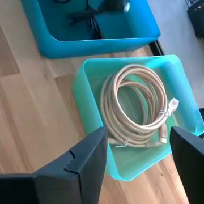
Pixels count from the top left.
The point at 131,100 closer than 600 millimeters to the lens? yes
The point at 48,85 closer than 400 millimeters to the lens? yes
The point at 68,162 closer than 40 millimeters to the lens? no
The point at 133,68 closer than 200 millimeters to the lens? no
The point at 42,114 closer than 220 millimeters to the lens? no
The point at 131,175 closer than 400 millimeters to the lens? yes
